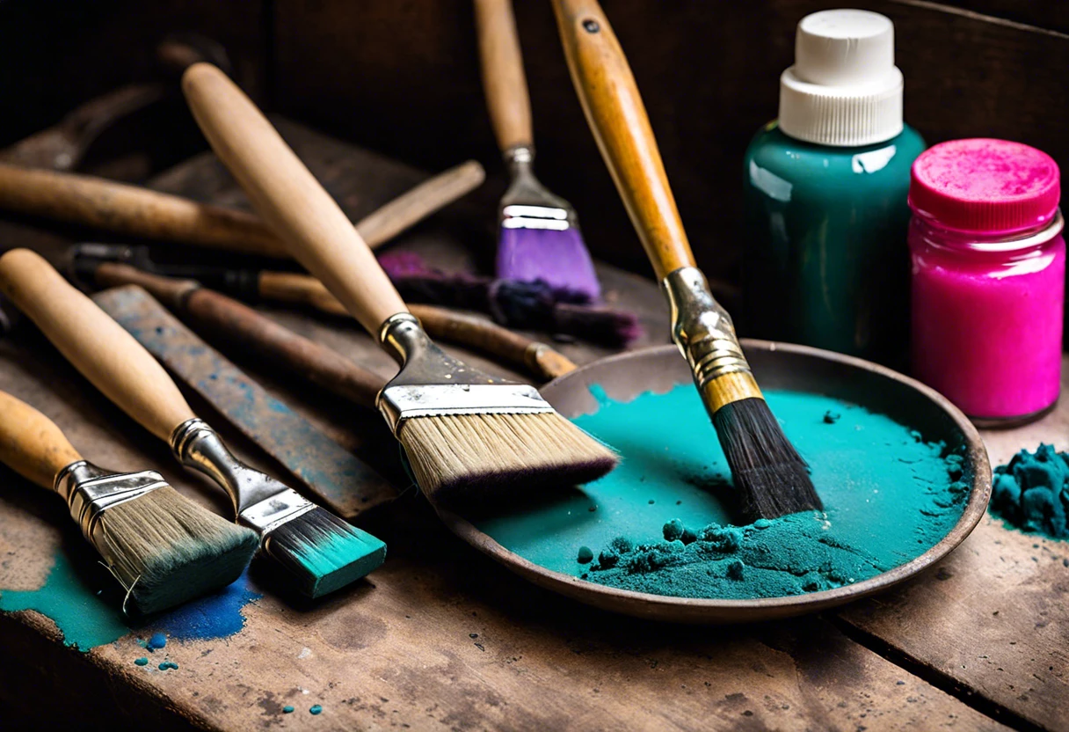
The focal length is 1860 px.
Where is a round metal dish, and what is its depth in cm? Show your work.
Location: (772, 377)
Endpoints: (447, 523), (973, 429)
Apparent size = √((973 - 447)² + (523 - 429)²) = 534 px
Real size ≈ 19.9 cm
Distance from the camera = focal length · real size / apparent size = 1860 · 19.9 / 534 = 69.3 cm
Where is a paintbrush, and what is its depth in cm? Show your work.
Location: (412, 287)
Endpoints: (70, 252), (639, 325)
Apparent size = √((639 - 70)² + (325 - 252)²) = 574 px
Real size ≈ 24.7 cm
Distance from the camera = focal length · real size / apparent size = 1860 · 24.7 / 574 = 80.0 cm
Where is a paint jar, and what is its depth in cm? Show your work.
Location: (832, 196)
Endpoints: (822, 347), (845, 10)
Apparent size = √((845 - 822)² + (347 - 10)²) = 338 px
Real size ≈ 13.1 cm
Distance from the camera = focal length · real size / apparent size = 1860 · 13.1 / 338 = 72.1 cm
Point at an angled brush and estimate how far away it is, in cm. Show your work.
Location: (429, 381)
Endpoints: (185, 76), (534, 487)
Apparent size = √((534 - 185)² + (487 - 76)²) = 539 px
Real size ≈ 19.2 cm
Distance from the camera = focal length · real size / apparent size = 1860 · 19.2 / 539 = 66.3 cm
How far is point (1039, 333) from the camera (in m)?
0.698
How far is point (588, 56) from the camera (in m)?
0.738
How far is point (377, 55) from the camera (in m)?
0.935
